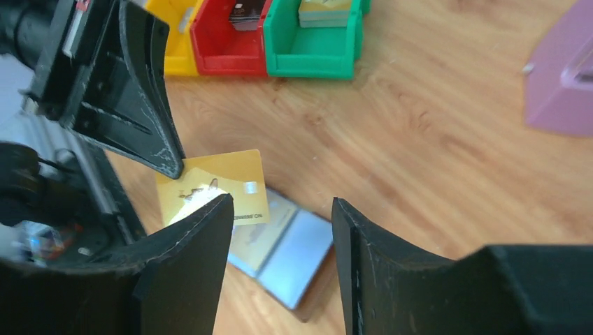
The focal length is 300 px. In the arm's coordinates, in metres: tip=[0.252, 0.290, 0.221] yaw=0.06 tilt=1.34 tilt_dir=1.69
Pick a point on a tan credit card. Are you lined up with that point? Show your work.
Tan credit card: pixel (217, 174)
Where the gripper would land if it went straight down: (341, 261)
Offset right in the image ≈ -0.065 m
Offset up in the image ≈ 0.042 m
Image right, in the arm's axes = (cos(yaw), sin(yaw)) = (cos(0.06), sin(0.06)) = (0.998, 0.060)
Image up, in the arm's axes = (-sin(yaw), cos(yaw)) = (-0.060, 0.998)
Move = offset right × image right + offset up × image up = -0.065 × (0.998, 0.060) + 0.042 × (-0.060, 0.998) = (-0.067, 0.038) m
Target = tip + move = (0.252, 0.290) + (-0.067, 0.038) = (0.185, 0.328) m
Distance to move = √((-0.067)² + 0.038²) = 0.077 m
Lined up (within 0.02 m)? 0.077 ≥ 0.02, so no
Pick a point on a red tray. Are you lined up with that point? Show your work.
Red tray: pixel (241, 63)
Where the gripper would land if it went straight down: (341, 261)
Offset right in the image ≈ -0.118 m
Offset up in the image ≈ 0.276 m
Image right, in the arm's axes = (cos(yaw), sin(yaw)) = (cos(0.06), sin(0.06)) = (0.998, 0.060)
Image up, in the arm's axes = (-sin(yaw), cos(yaw)) = (-0.060, 0.998)
Move = offset right × image right + offset up × image up = -0.118 × (0.998, 0.060) + 0.276 × (-0.060, 0.998) = (-0.134, 0.268) m
Target = tip + move = (0.252, 0.290) + (-0.134, 0.268) = (0.118, 0.558) m
Distance to move = √((-0.134)² + 0.268²) = 0.300 m
Lined up (within 0.02 m)? 0.300 ≥ 0.02, so no
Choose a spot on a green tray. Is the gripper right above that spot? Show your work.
Green tray: pixel (322, 61)
Where the gripper would land if it went straight down: (341, 261)
Offset right in the image ≈ 0.000 m
Offset up in the image ≈ 0.245 m
Image right, in the arm's axes = (cos(yaw), sin(yaw)) = (cos(0.06), sin(0.06)) = (0.998, 0.060)
Image up, in the arm's axes = (-sin(yaw), cos(yaw)) = (-0.060, 0.998)
Move = offset right × image right + offset up × image up = 0.000 × (0.998, 0.060) + 0.245 × (-0.060, 0.998) = (-0.015, 0.245) m
Target = tip + move = (0.252, 0.290) + (-0.015, 0.245) = (0.237, 0.535) m
Distance to move = √((-0.015)² + 0.245²) = 0.245 m
Lined up (within 0.02 m)? 0.245 ≥ 0.02, so no
